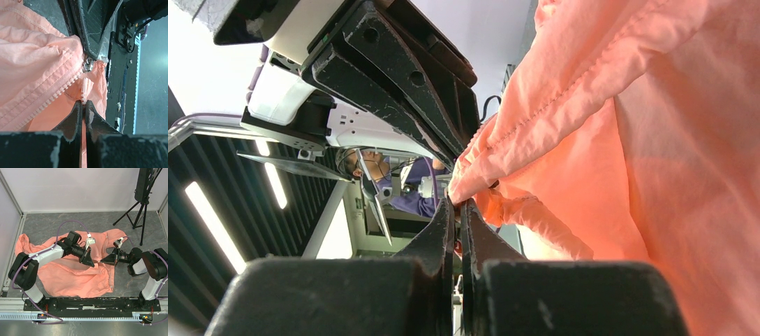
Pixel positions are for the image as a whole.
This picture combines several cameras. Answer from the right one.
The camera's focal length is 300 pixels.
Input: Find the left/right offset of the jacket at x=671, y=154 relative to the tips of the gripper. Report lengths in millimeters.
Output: 130 millimeters to the right.
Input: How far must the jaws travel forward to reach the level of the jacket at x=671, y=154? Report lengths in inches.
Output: 1.6 inches.
